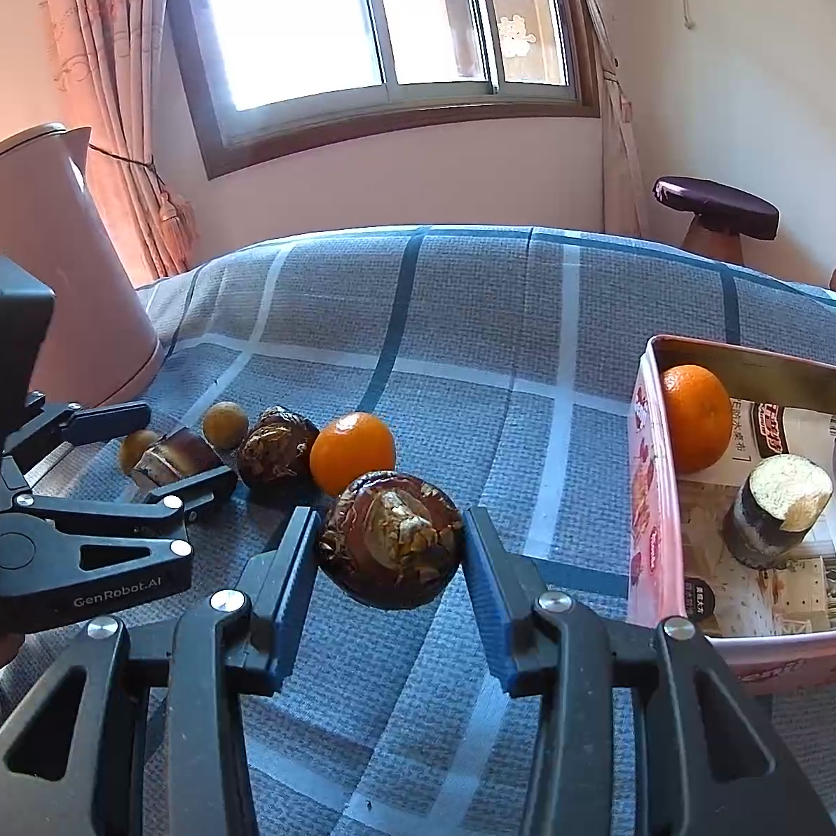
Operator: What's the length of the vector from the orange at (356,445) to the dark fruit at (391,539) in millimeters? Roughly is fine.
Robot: Just about 78 mm.
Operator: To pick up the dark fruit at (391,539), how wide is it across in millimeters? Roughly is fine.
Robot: Close to 37 mm.
